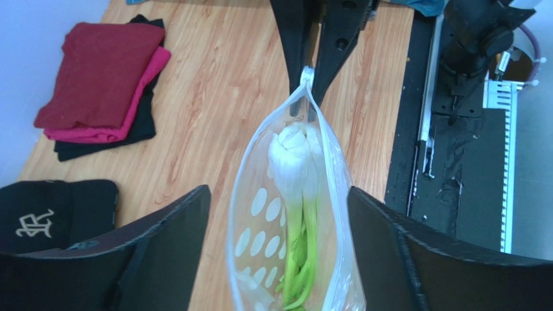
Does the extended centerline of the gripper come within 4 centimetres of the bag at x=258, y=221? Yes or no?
No
